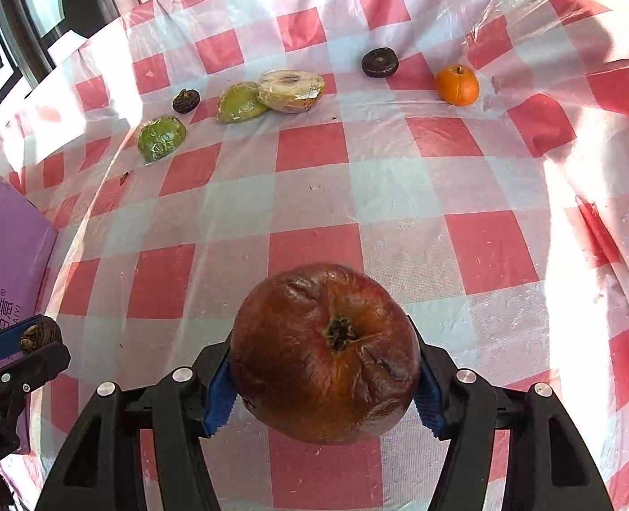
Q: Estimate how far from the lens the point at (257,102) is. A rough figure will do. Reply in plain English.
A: The camera is 239 mm from the point at (257,102).
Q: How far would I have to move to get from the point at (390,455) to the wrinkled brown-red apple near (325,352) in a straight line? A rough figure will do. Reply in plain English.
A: It comes to 91 mm.
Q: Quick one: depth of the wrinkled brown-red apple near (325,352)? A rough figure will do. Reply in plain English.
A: Maybe 66 mm.
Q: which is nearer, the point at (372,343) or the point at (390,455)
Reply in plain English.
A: It's the point at (372,343).
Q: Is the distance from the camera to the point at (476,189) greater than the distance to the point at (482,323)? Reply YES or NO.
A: YES
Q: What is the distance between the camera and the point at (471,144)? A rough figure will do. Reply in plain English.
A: It's roughly 192 mm from the lens.
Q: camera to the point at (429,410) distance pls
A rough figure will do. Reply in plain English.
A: Roughly 71 mm from the viewpoint.
